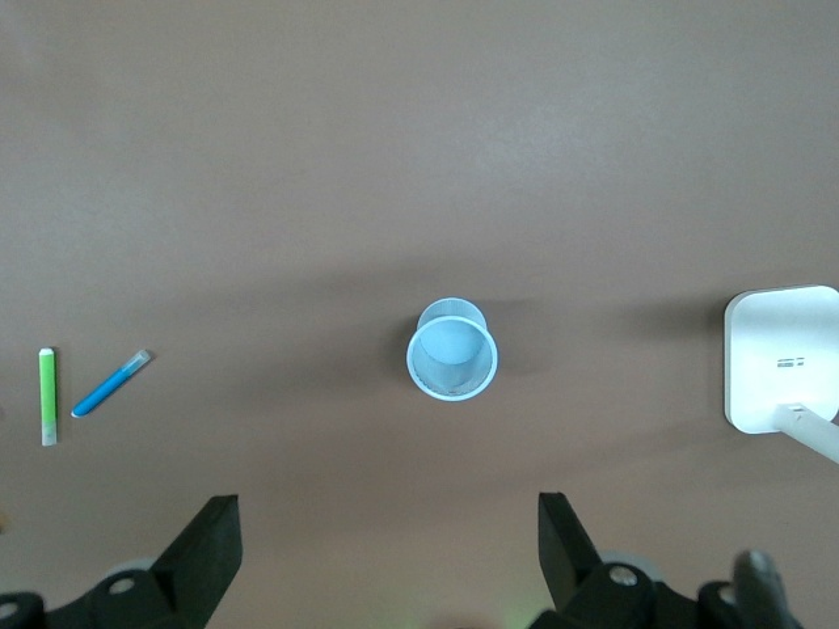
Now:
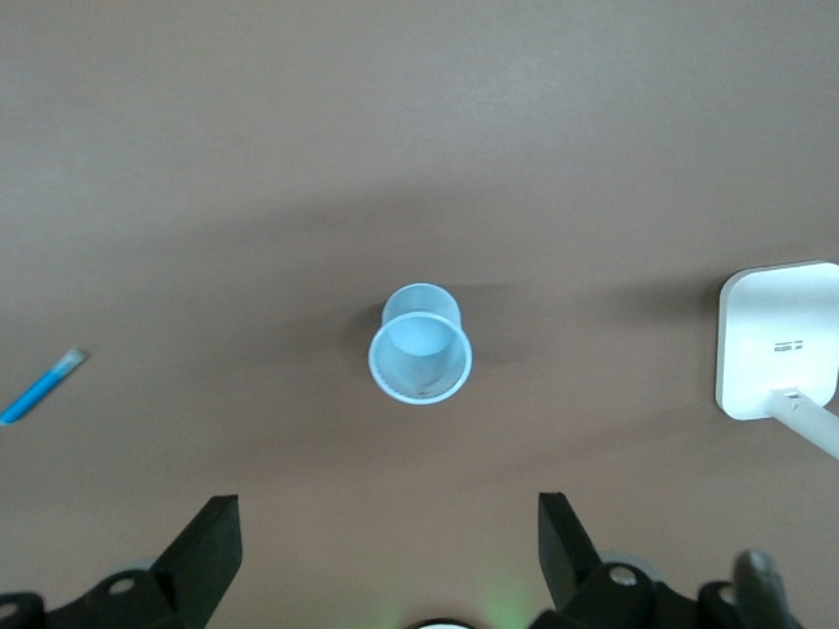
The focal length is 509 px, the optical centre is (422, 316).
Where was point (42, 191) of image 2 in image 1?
[132, 211]
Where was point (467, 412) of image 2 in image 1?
[491, 419]
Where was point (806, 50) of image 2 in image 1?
[790, 101]
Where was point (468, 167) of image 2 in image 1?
[496, 196]
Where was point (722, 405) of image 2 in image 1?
[731, 419]
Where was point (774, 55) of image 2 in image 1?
[762, 105]
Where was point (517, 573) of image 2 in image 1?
[536, 583]
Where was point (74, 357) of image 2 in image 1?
[142, 356]
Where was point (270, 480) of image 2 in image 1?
[307, 479]
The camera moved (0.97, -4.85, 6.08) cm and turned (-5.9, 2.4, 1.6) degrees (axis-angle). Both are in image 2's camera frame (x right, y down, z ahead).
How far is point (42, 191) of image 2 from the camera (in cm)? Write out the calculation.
Match in image 1: (132, 211)
Lens distortion: small
Corrected for the turn = (132, 211) rotated by (5.9, -2.4, -1.6) degrees = (91, 160)
Shift in x = 91 - 42 = 49 px
Pixels from centre = 91 - 422 = -331 px
Depth = (focal length * move right - pixels from centre * move ahead) / shift = (509 * 0.97 - (-331) * 6.08) / 49 = (493.73 - (-2012.48)) / 49 = 2506.21 / 49 = 51.1 cm
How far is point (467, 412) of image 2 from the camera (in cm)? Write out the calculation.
Match in image 1: (491, 419)
Lens distortion: small
Corrected for the turn = (491, 419) rotated by (5.9, -2.4, -1.6) degrees = (471, 363)
Shift in y = 363 - 412 = -49 px
Pixels from centre = 363 - 316 = 47 px
Depth = (focal length * move down - pixels from centre * move ahead) / shift = (509 * (-4.85) - 47 * 6.08) / (-49) = (-2468.65 - 285.76) / (-49) = -2754.41 / (-49) = 56.2 cm
